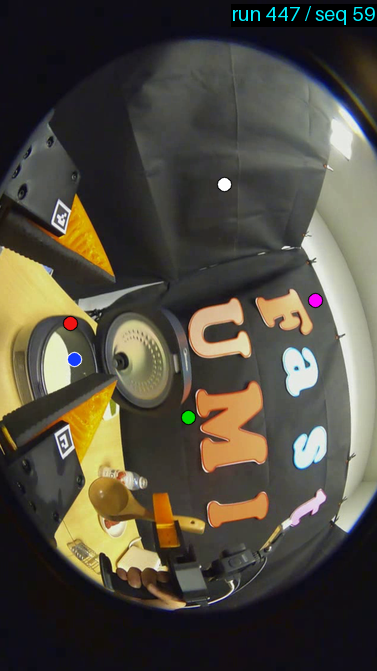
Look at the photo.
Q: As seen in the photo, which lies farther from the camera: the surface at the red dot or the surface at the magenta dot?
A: The surface at the magenta dot.
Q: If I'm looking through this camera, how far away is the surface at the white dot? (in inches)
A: 23.1 inches.
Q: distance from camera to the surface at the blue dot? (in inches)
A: 15.6 inches.
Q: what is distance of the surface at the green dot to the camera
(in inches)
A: 29.3 inches.
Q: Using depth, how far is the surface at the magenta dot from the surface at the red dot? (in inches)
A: 50.5 inches.
